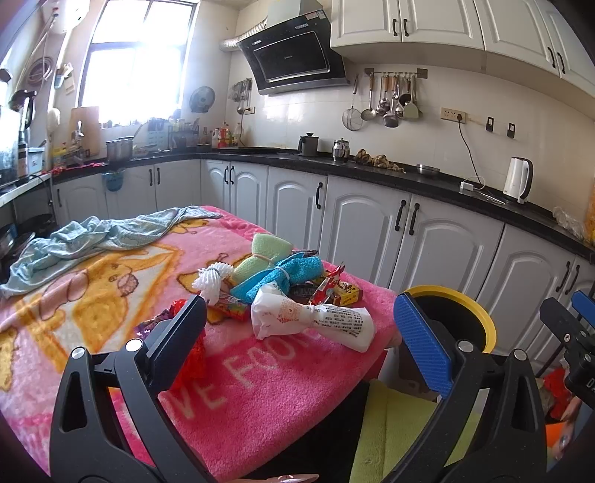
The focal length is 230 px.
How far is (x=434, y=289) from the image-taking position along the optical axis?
521 millimetres

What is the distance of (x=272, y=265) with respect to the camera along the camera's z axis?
41.2 cm

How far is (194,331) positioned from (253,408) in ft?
0.57

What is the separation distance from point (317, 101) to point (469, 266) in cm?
150.7

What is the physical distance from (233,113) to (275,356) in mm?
2490

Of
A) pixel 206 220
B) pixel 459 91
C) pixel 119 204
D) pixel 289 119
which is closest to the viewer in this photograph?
pixel 206 220

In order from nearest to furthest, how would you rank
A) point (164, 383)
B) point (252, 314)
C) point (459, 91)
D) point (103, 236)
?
point (164, 383) < point (252, 314) < point (103, 236) < point (459, 91)

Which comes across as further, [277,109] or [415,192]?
[277,109]

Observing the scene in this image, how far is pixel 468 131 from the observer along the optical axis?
0.94m

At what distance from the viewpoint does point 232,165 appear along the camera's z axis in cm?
146.9

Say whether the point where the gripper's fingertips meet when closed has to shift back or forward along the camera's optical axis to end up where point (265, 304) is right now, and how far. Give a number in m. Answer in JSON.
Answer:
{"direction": "forward", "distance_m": 0.144}

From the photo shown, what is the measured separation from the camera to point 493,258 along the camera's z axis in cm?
61.4

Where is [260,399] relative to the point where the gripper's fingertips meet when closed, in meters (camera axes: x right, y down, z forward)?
(-0.041, 0.147, 0.074)

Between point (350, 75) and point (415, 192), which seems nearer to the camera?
point (415, 192)

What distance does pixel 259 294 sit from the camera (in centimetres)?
28.8

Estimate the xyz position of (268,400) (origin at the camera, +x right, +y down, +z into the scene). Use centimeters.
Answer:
(-3.2, 18.2, 20.5)

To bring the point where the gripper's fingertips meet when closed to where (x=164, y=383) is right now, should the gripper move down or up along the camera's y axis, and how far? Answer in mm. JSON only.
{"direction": "down", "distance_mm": 20}

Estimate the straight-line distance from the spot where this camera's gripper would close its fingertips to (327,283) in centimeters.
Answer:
24.7

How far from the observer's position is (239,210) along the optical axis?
1.54 meters

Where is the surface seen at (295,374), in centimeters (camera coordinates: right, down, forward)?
(-0.2, 16.9, 24.5)

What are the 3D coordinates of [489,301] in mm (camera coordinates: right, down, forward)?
(761, 260, 641)

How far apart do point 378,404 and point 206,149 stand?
2.22 meters

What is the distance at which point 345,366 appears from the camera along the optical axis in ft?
0.85

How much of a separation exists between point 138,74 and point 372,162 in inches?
87.36

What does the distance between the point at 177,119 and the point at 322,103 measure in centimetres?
144.5

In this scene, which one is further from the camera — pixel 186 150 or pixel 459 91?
pixel 186 150

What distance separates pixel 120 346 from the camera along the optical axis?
22.3 centimetres
